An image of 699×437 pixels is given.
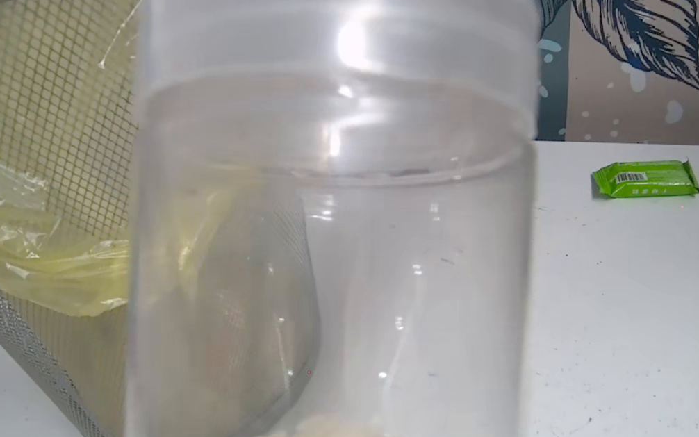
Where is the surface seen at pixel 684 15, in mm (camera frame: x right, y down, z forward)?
(347, -195, 538)

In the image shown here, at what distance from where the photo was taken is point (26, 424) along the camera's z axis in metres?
0.361

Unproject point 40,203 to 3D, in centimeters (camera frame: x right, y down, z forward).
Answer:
(-13.1, -0.6, 19.0)

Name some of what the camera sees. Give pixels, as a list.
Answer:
- narrow clear jar (331,288)

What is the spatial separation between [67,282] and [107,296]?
0.059 ft

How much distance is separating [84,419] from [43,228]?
0.529ft

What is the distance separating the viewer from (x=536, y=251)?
0.443 m

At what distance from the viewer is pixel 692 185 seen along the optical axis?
0.472 meters

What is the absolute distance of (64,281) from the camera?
201 mm

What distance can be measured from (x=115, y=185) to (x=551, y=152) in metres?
0.519

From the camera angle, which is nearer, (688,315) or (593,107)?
(688,315)

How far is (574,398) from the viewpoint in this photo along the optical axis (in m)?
0.312

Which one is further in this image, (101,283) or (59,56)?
(101,283)

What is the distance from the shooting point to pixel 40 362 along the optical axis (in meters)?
0.257

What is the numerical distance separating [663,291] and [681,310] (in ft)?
0.070

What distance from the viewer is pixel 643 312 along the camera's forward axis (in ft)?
1.194

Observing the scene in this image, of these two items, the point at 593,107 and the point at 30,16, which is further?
the point at 593,107

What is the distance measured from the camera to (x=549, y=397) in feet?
1.033
